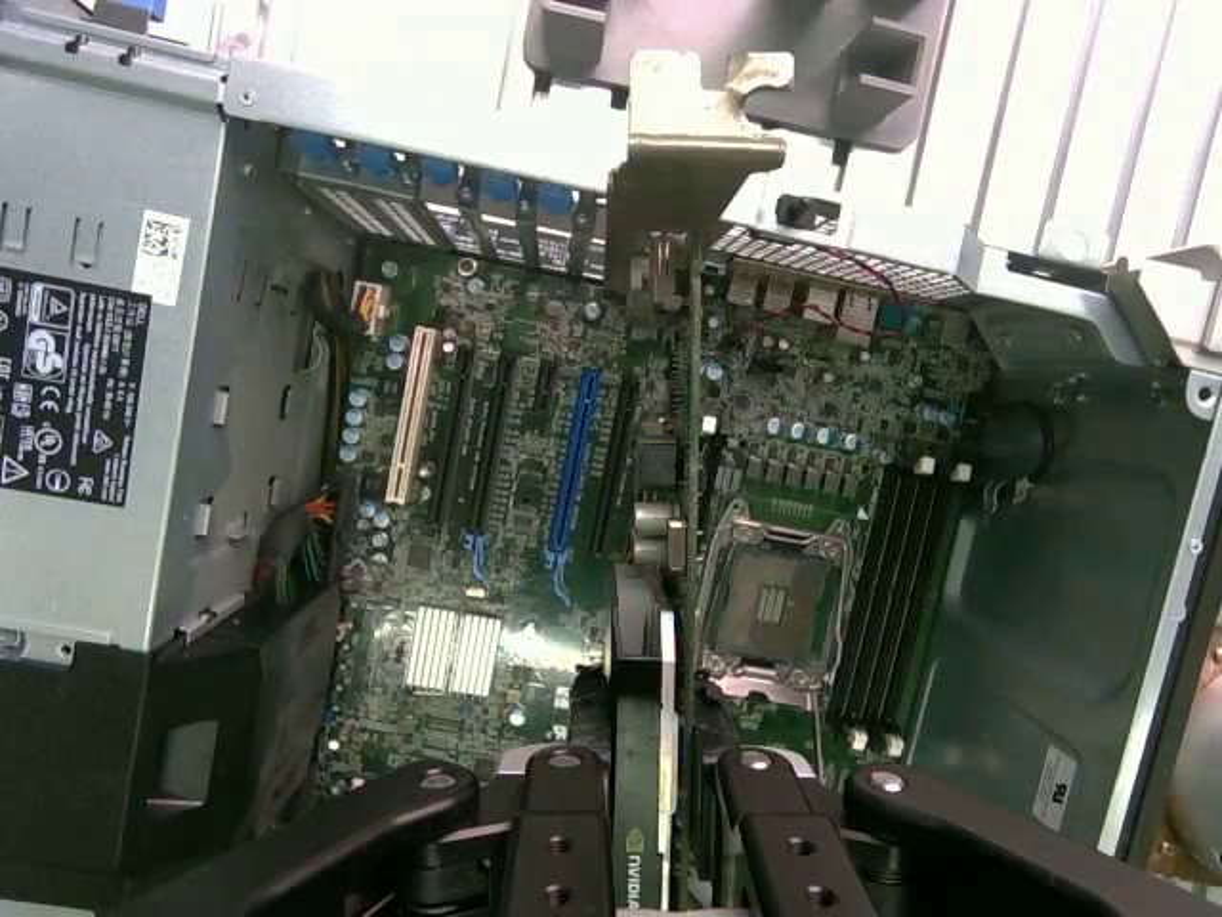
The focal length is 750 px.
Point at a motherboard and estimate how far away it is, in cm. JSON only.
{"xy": [510, 440], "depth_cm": 37.5}
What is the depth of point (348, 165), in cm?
25.1
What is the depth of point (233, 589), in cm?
29.0
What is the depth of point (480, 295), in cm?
36.8
